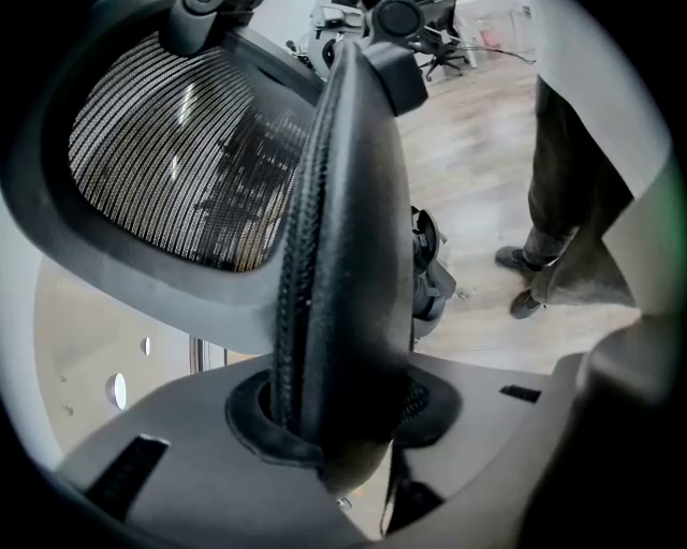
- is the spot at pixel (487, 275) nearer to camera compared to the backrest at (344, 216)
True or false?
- false
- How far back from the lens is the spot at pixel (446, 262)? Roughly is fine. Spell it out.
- eighty-nine centimetres
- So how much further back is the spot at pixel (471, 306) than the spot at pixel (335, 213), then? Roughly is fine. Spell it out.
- sixty-four centimetres
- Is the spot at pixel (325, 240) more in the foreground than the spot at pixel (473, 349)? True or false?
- true
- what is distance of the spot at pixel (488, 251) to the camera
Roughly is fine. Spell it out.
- seventy-two centimetres
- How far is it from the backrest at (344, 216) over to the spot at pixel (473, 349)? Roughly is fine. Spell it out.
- one hundred three centimetres
